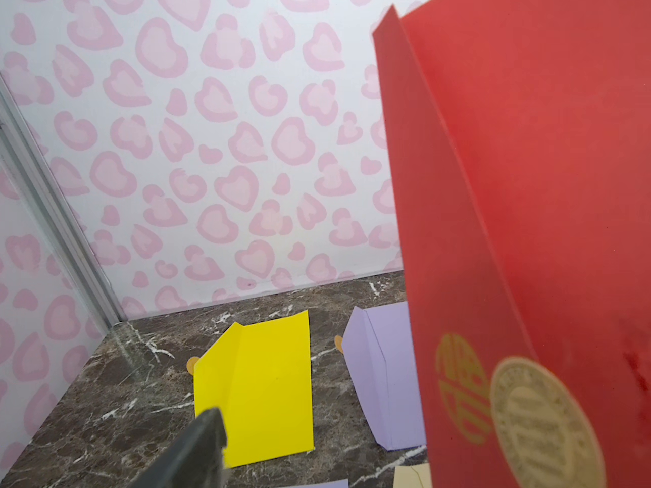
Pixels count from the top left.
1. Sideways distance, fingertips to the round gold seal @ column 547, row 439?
3.8 cm right, approximately.
